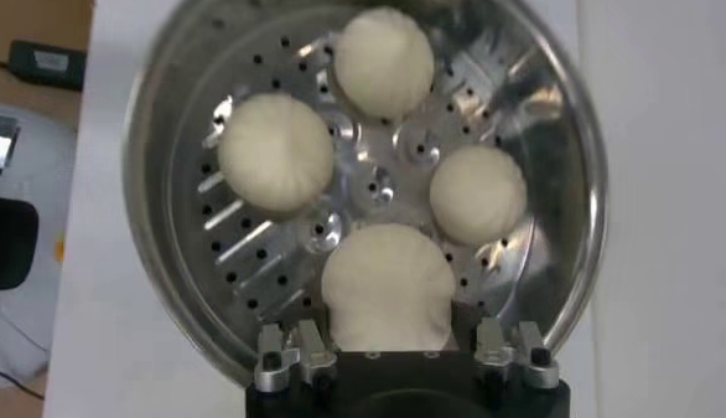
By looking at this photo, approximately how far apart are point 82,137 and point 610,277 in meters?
0.613

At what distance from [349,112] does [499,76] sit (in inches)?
4.69

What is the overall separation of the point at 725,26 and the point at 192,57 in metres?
0.619

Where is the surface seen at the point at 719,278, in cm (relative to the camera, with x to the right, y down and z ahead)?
(44.9, 8.7, 49.4)

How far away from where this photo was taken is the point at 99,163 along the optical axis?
0.410 m

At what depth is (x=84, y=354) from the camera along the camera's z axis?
0.377 metres

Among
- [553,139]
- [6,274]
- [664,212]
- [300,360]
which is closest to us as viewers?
[300,360]

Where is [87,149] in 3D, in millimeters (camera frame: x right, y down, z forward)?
(-273, -59, 410)

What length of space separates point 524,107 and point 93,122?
0.408 metres

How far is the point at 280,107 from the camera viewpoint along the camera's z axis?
25.9 cm

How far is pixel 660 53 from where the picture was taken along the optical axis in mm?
493

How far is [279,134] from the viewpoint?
25.2 cm

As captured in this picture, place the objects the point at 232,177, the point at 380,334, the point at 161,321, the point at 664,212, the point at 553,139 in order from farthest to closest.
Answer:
the point at 664,212, the point at 161,321, the point at 553,139, the point at 232,177, the point at 380,334

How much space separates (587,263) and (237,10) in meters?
0.278

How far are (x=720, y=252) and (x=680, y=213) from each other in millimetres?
74

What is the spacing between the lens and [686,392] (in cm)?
47.8

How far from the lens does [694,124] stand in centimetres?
48.8

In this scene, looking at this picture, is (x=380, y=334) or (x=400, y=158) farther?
(x=400, y=158)

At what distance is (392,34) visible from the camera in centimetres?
27.6

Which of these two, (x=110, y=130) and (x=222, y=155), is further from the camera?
(x=110, y=130)

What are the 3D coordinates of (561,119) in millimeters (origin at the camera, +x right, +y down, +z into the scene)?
(142, -64, 289)

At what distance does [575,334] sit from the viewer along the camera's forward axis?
490mm

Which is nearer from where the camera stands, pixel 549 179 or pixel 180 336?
pixel 549 179
